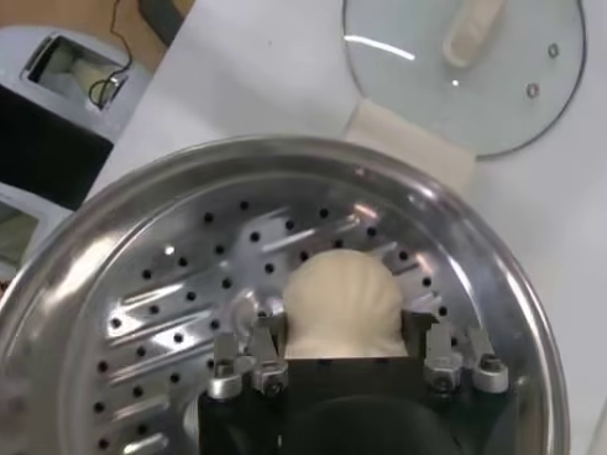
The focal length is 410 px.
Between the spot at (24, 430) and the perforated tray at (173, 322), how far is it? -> 9.2 centimeters.
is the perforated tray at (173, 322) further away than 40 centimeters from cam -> No.
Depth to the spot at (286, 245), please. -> 27.0 centimeters.
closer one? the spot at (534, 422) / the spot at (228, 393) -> The spot at (228, 393).
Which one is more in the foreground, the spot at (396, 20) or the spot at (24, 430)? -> The spot at (24, 430).
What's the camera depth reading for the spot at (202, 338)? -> 27.0 centimeters.
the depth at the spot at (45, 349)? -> 23.5 centimeters.
